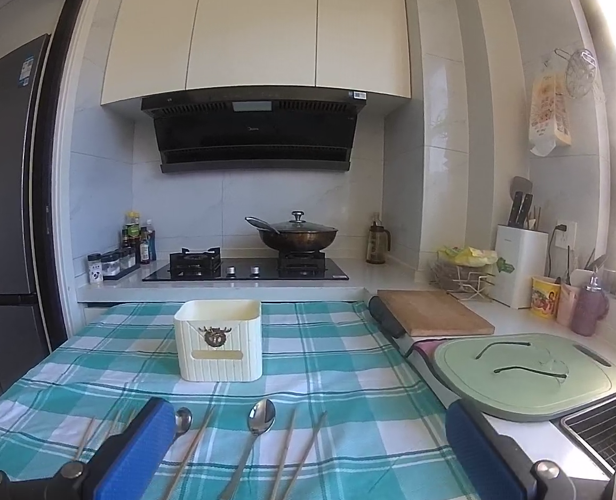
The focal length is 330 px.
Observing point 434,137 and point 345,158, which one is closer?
point 434,137

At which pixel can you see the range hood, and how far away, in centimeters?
(256, 133), 135.5 centimeters

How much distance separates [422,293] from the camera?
0.912m

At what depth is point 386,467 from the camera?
1.136 ft

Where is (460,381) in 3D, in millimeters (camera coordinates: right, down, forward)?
(232, 192, 428)

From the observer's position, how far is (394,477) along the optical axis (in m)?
0.327

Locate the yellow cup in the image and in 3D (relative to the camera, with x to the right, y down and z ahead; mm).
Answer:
(545, 297), at (691, 109, 764)

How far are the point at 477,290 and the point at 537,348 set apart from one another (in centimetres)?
48.7

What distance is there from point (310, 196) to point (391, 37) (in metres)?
0.847

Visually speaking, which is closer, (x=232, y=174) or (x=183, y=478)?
(x=183, y=478)

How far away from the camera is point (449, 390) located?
43.3cm

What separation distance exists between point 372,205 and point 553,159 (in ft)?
3.025

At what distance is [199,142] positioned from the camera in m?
1.347

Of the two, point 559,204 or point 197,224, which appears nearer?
point 559,204

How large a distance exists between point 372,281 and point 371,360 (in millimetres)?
505

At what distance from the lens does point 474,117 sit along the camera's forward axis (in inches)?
40.90

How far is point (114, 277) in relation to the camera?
43.36 inches

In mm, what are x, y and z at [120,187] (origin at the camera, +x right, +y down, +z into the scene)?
(-868, -323, 1340)

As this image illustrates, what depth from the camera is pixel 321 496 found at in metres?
0.299
